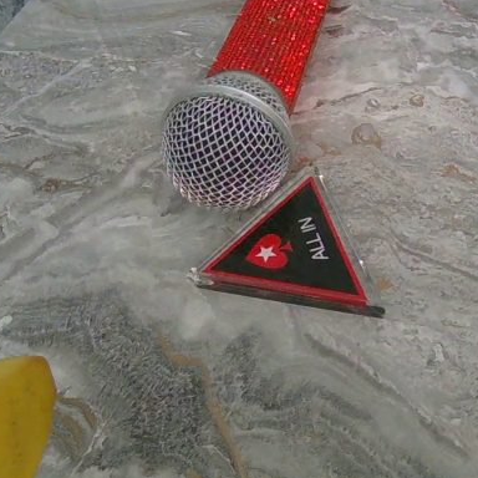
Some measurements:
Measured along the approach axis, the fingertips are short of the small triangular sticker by 3.1 inches.
